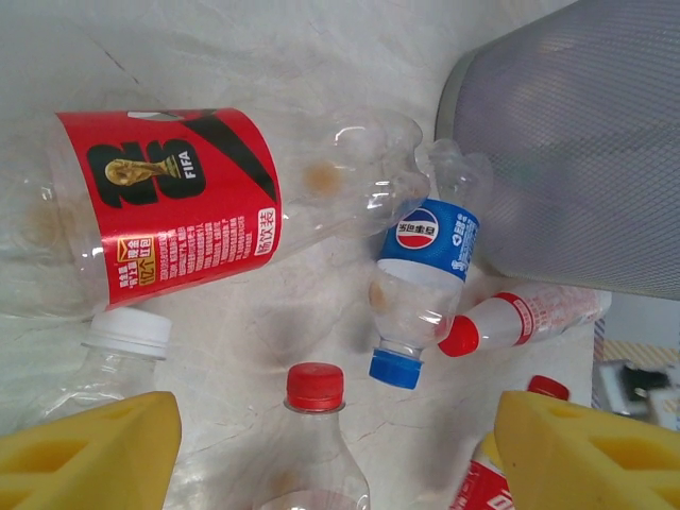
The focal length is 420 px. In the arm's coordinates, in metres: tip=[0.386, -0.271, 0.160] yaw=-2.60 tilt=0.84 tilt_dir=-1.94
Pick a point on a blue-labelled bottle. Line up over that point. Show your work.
Blue-labelled bottle: at (431, 235)
Going straight down, the gripper lands at: (168, 348)
Offset right in the image ≈ 0.145 m
Offset up in the image ≈ 0.051 m
Image right, in the arm's axes = (cos(yaw), sin(yaw)) = (cos(-2.60), sin(-2.60)) = (-0.857, -0.516)
Image up, in the arm's axes = (-sin(yaw), cos(yaw)) = (0.516, -0.857)
Move = offset right · image right + offset up · image up = 0.145 · (-0.857, -0.516) + 0.051 · (0.516, -0.857) = (-0.098, -0.119) m
New position = tip + move = (0.386, -0.271) + (-0.098, -0.119) = (0.288, -0.390) m
Distance to move = √((-0.098)² + (-0.119)²) = 0.154 m
Already lined up (within 0.02 m)? 0.154 ≥ 0.02, so no
